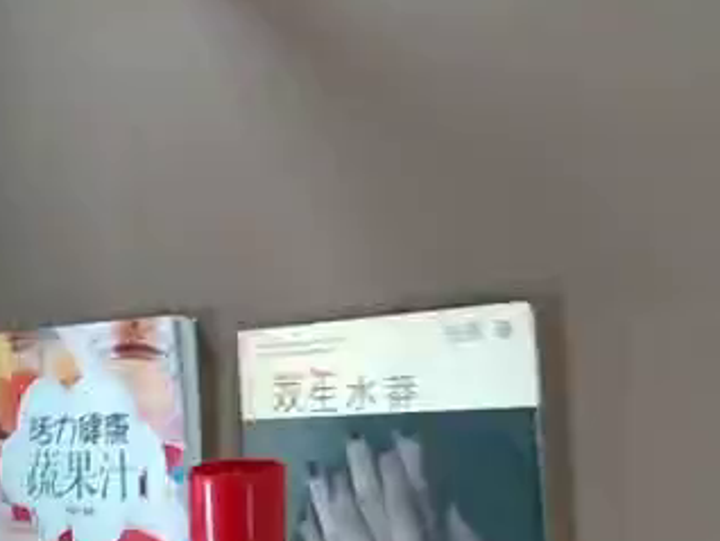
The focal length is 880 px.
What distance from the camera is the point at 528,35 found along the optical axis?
453 millimetres

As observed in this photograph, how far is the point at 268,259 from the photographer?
1.640ft

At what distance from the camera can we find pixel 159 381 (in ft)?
1.642

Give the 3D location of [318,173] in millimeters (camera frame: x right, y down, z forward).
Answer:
(-24, -53, 493)

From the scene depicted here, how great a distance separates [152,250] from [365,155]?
14.7 cm

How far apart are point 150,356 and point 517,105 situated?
0.804ft

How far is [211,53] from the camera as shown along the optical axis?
531mm

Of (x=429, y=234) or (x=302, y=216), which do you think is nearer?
(x=429, y=234)

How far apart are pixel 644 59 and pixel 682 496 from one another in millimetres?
202

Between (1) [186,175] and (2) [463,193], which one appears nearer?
(2) [463,193]

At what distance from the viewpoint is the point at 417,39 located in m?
0.478

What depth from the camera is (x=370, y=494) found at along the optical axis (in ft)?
1.474

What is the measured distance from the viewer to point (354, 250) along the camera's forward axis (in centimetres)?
47.9

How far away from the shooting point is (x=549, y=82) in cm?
44.6

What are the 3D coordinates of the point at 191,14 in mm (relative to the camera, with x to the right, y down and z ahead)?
(-102, -153, 540)

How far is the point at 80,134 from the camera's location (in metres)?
0.567

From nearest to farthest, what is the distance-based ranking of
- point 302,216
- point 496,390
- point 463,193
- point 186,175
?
1. point 496,390
2. point 463,193
3. point 302,216
4. point 186,175

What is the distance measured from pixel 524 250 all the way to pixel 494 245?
1.5 cm

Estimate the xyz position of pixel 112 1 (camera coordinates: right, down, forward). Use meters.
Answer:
(-0.159, -0.171, 0.567)

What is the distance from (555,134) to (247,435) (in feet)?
0.742

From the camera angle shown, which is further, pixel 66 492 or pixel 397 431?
pixel 66 492

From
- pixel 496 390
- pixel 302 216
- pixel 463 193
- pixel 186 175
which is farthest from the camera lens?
pixel 186 175

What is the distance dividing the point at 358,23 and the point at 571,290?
0.187 m
